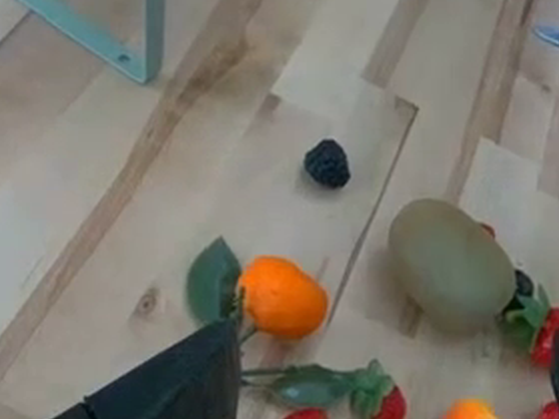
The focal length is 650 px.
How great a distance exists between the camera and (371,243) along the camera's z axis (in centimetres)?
35.3

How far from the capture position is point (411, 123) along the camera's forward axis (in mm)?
405

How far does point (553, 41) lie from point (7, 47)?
0.37 metres

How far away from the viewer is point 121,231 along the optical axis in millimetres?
330

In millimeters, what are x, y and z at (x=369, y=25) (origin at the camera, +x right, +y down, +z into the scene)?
(63, -126, 446)

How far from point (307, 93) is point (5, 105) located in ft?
0.55

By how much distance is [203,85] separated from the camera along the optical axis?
1.278ft

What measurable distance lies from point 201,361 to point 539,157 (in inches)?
14.73

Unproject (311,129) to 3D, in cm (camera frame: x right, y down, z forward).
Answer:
(2.0, -4.7, 38.7)

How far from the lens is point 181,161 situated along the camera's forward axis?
1.175ft

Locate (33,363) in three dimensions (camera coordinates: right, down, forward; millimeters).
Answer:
(-106, 67, 289)

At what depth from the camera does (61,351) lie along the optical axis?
293 mm

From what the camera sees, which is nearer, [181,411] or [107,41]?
[181,411]

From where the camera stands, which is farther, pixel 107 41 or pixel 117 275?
pixel 107 41

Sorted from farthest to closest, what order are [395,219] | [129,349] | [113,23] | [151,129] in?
[113,23], [151,129], [395,219], [129,349]

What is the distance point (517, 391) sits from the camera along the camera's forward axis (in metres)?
0.32

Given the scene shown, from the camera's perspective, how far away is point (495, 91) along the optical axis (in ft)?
1.43

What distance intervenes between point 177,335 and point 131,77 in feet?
0.52

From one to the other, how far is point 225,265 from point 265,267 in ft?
0.12

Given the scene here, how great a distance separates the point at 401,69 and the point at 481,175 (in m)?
0.09

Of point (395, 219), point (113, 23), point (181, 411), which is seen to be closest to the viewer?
point (181, 411)

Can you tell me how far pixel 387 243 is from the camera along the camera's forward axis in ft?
1.16
